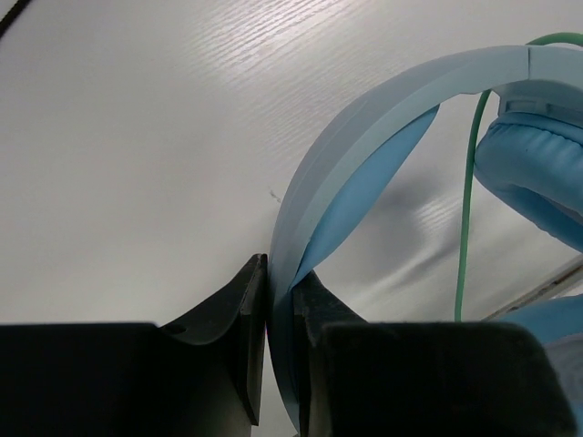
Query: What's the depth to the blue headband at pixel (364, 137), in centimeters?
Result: Somewhere near 10.3 centimeters.
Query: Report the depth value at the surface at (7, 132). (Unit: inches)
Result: The camera is 9.3 inches from the surface at (7, 132).
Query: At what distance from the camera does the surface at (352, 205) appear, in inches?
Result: The depth is 4.4 inches.
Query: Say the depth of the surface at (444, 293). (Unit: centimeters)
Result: Depth: 30.3 centimeters.
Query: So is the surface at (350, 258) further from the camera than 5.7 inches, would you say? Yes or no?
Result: yes
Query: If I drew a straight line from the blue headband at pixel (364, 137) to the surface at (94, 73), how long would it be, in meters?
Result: About 0.219 meters, straight-line.
